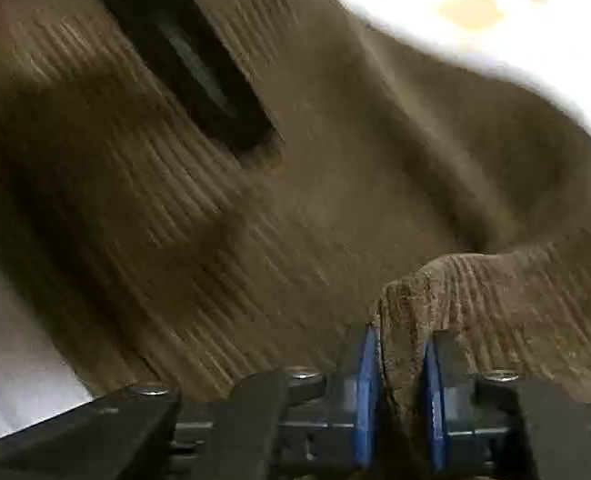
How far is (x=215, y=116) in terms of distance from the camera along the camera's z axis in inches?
7.58

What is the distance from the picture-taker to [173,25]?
6.69 inches

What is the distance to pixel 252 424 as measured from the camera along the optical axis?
87 millimetres

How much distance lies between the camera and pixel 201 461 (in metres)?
0.078

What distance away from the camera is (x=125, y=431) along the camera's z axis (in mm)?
83

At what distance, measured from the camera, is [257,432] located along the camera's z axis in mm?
85

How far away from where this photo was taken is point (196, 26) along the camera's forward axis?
0.572 ft

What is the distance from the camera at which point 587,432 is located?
0.081 meters

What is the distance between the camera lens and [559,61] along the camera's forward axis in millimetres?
368
